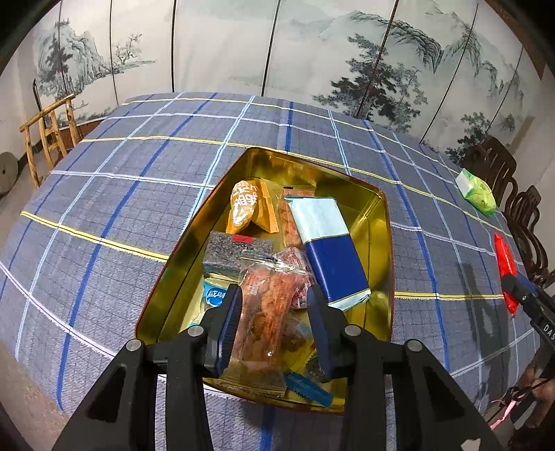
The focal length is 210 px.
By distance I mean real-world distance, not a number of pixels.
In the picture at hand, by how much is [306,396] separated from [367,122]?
2.056 feet

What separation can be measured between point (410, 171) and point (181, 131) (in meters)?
0.473

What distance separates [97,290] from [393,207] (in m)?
0.405

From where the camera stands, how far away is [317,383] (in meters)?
0.140

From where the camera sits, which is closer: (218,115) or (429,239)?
(429,239)

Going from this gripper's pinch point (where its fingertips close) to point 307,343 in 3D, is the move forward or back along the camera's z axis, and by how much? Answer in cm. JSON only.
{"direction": "forward", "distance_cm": 2.0}

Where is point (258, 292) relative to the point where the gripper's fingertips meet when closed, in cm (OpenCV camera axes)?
(-1.2, 0.5, 1.7)

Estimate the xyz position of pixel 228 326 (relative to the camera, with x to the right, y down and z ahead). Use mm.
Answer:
(-20, 38, 82)

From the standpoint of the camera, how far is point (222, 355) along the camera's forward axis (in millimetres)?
68

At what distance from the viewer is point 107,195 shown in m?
0.225

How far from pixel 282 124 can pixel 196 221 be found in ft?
1.044

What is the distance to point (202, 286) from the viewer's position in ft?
0.604

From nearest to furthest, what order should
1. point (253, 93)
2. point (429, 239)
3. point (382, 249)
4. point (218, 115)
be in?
point (382, 249) < point (429, 239) < point (218, 115) < point (253, 93)

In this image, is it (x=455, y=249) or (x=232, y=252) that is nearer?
(x=232, y=252)

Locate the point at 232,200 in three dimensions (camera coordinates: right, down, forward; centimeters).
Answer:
(-4.4, -3.6, 20.7)

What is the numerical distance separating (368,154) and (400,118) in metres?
0.854

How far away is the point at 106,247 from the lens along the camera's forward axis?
18.4 cm

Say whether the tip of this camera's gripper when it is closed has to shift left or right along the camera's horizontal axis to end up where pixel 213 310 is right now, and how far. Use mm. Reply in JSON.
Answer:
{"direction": "left", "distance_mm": 28}

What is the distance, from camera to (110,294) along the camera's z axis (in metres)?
0.158

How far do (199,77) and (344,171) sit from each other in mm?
990

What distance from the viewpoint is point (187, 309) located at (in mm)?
169

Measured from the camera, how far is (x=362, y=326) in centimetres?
18.2

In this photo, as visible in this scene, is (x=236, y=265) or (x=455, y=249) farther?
(x=455, y=249)

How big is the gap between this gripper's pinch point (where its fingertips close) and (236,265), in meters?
0.054

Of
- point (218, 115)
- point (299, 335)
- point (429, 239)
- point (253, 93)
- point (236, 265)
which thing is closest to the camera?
point (299, 335)

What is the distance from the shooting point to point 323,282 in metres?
0.179

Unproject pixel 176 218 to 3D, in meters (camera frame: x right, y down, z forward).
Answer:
(-0.112, -0.020, 0.222)
